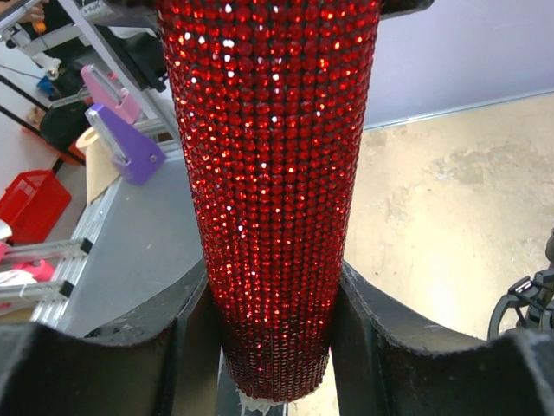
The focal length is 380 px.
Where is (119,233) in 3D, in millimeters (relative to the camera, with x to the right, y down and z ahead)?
(-360, 59, 863)

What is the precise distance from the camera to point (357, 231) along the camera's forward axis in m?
0.650

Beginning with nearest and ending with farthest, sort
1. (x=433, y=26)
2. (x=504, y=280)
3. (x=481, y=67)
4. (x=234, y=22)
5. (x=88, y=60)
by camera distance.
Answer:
1. (x=234, y=22)
2. (x=504, y=280)
3. (x=433, y=26)
4. (x=481, y=67)
5. (x=88, y=60)

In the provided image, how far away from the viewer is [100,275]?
0.801 meters

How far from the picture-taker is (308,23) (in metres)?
0.062

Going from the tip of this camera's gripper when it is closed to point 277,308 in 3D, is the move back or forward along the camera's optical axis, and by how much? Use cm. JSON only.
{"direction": "back", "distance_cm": 4.9}

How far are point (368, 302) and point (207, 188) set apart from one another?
0.055 m

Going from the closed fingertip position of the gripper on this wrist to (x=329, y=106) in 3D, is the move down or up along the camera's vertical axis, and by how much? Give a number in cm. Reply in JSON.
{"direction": "up", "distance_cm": 4.7}

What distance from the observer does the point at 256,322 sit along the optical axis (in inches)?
4.06

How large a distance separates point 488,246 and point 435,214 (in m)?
0.095

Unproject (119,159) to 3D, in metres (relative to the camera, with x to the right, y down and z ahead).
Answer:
(-0.383, -0.119, 0.920)

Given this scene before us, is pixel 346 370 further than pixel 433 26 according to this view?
No

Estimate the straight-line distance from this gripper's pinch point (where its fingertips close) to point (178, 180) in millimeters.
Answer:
802

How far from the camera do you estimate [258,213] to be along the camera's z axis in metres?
0.083

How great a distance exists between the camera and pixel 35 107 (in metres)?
2.096

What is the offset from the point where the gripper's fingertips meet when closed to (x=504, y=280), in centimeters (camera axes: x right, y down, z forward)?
(31.6, 7.2, 36.5)

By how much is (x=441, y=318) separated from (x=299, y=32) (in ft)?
1.757

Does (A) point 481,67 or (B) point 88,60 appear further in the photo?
(B) point 88,60

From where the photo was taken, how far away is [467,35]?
672 mm

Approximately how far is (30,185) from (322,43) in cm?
283.5

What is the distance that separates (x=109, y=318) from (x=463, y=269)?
63.3cm

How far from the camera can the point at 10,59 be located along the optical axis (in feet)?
6.602

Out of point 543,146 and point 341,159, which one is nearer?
point 341,159

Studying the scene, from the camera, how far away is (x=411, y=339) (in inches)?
3.17

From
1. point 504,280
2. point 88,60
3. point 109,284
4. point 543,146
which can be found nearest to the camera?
point 504,280

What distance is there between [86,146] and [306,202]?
40.25 inches

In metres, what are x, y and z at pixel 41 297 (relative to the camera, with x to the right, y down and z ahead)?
(-0.514, 0.196, 0.818)
